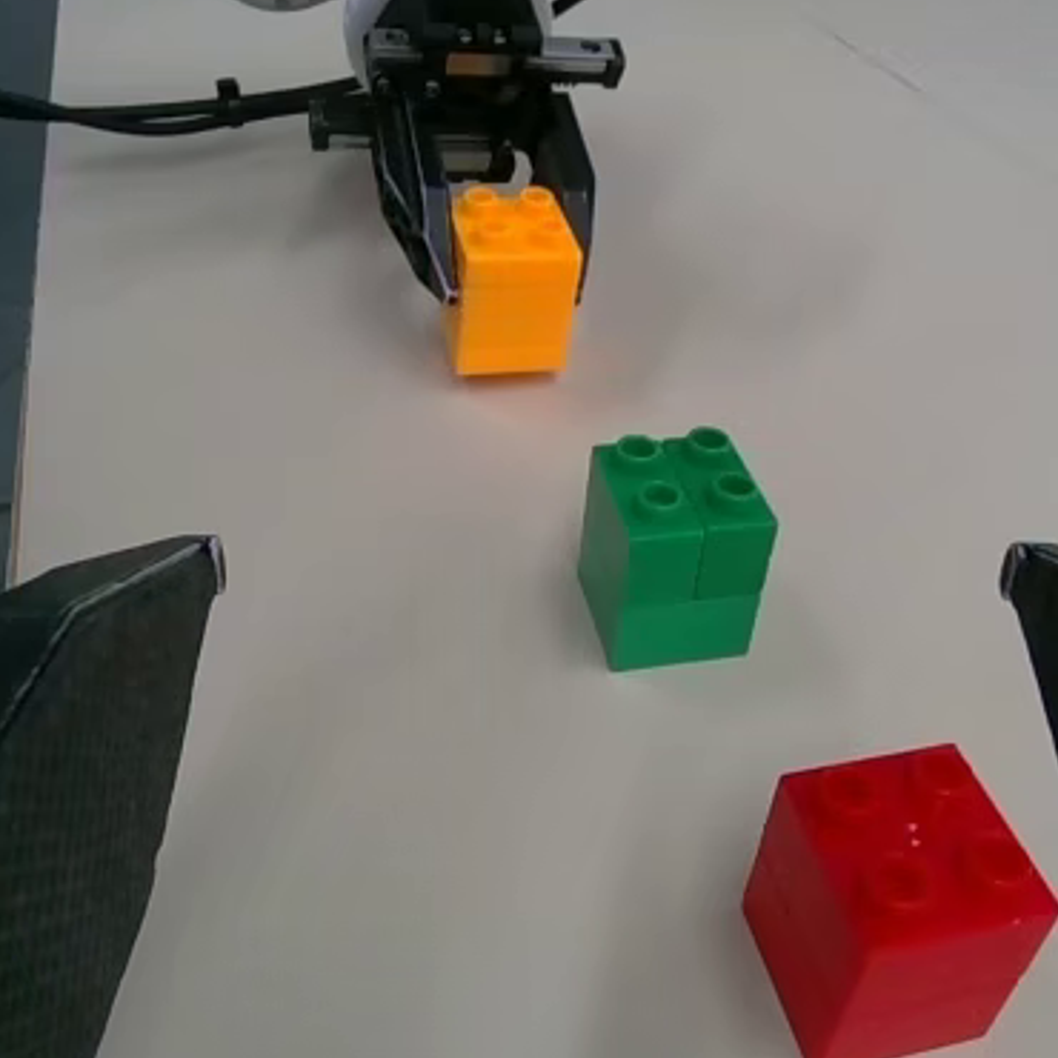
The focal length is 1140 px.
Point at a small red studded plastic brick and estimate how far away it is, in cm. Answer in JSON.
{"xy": [899, 910], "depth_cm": 15.8}
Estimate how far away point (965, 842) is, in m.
0.17
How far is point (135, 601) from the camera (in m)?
0.08
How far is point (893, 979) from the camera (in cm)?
16.1
